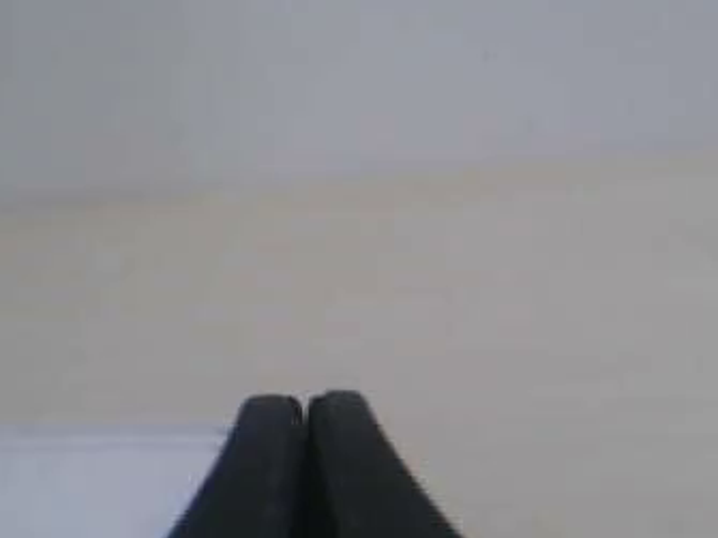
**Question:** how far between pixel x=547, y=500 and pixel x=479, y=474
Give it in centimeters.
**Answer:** I get 2.9 centimeters.

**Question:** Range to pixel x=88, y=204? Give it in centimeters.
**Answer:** The depth is 68.1 centimeters.

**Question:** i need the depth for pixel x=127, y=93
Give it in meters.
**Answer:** Its depth is about 0.705 meters.

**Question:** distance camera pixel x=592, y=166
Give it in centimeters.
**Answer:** Roughly 69.9 centimeters from the viewpoint.

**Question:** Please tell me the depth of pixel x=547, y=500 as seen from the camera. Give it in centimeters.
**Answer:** I'd estimate 42.8 centimeters.

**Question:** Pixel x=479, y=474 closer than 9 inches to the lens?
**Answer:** No

